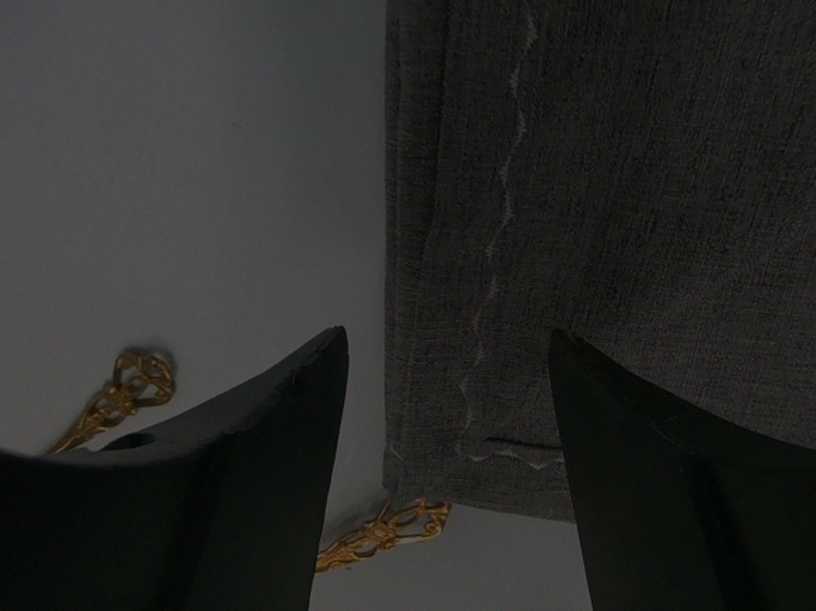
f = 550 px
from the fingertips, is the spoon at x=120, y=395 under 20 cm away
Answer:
Yep.
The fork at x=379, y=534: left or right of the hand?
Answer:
Left.
